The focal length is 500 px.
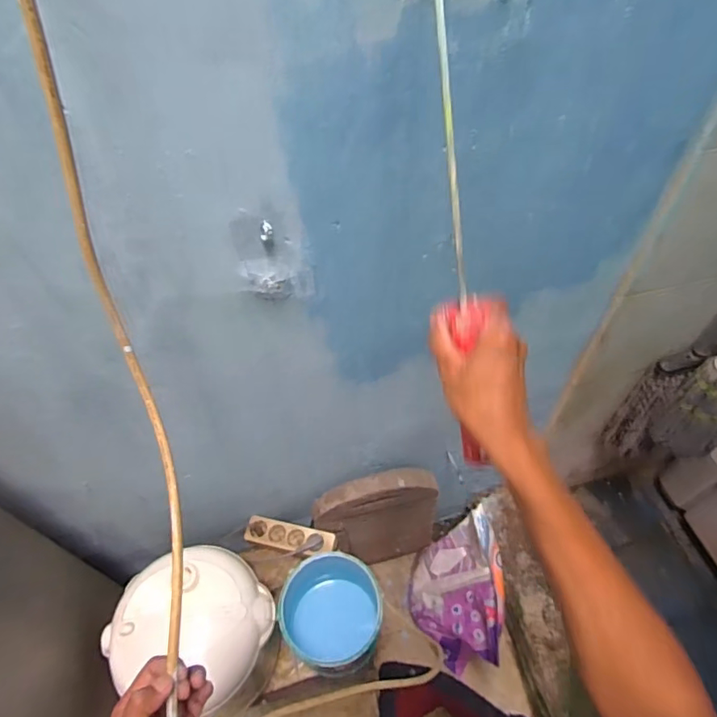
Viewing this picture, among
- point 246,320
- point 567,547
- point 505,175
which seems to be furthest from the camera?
point 246,320

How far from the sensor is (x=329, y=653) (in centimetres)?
101.0

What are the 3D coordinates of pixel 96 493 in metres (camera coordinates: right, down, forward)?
(-0.466, 0.241, 0.897)

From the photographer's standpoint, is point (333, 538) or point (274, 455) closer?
point (274, 455)

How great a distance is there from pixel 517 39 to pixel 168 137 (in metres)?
0.334

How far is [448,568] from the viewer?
126.1 centimetres

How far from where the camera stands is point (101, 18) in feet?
1.254

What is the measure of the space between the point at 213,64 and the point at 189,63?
0.064 ft

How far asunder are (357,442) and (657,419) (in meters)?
0.611

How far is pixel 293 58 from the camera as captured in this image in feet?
1.436

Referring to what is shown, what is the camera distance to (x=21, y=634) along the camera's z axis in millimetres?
693

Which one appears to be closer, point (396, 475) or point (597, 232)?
point (597, 232)

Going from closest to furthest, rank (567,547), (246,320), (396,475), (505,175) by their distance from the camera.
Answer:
1. (567,547)
2. (505,175)
3. (246,320)
4. (396,475)

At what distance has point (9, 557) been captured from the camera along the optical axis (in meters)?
0.705

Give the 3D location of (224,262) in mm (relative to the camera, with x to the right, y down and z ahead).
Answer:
(-155, -111, 582)

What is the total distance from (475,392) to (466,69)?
1.036ft

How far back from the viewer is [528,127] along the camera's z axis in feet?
1.774

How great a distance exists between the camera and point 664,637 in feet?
1.126

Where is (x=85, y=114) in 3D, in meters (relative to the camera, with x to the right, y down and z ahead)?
(-0.231, -0.207, 0.427)

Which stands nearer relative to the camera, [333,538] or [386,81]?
[386,81]

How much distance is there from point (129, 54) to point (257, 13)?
108mm

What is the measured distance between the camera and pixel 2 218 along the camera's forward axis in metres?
0.484

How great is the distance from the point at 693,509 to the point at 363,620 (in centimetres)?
95.8
